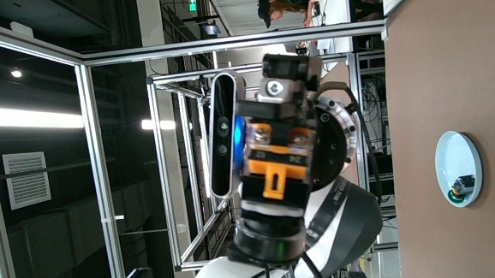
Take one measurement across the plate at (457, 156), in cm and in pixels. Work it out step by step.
Actual size ~ 17.4 cm
Edges: (454, 132), (463, 206)
Size in the image = sqrt((463 - 454)**2 + (206 - 132)**2) = 75 px
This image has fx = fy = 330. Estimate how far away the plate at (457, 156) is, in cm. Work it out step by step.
Distance = focal length * actual size / size in the image = 330 * 17.4 / 75 = 76.6 cm
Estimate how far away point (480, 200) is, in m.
0.729
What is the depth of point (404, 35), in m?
1.056
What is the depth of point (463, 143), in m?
0.751
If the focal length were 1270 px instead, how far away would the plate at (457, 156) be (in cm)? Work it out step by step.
Distance = focal length * actual size / size in the image = 1270 * 17.4 / 75 = 294.6 cm
